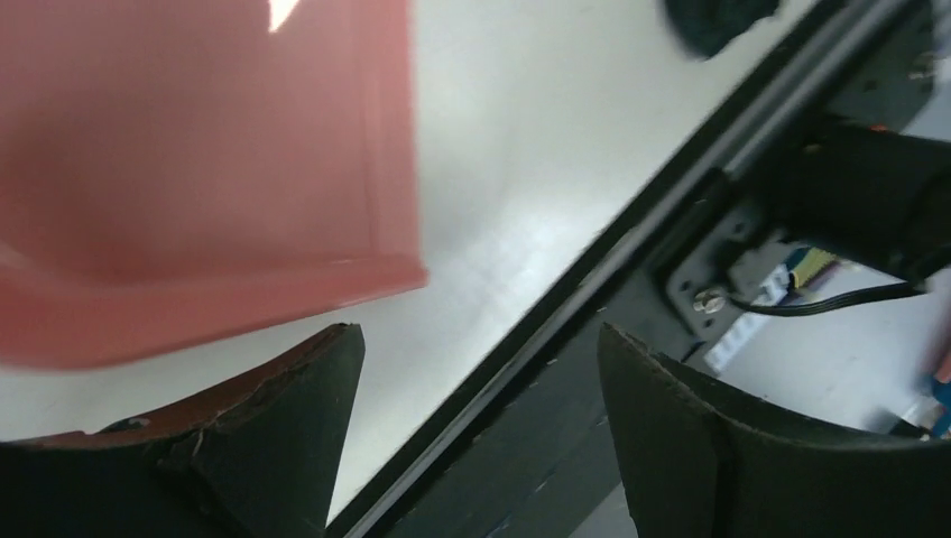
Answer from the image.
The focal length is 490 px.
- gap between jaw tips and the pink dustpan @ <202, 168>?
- 9.4cm from the fingertips.
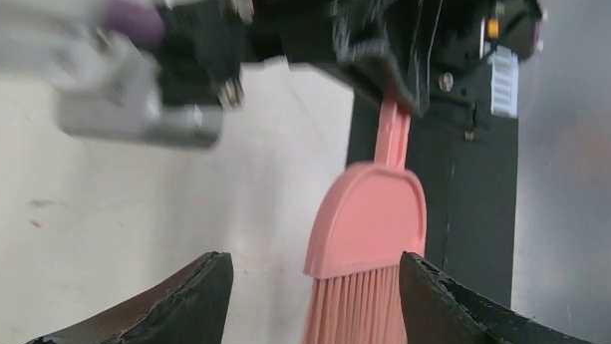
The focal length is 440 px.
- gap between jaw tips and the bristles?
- 7.5cm from the fingertips.
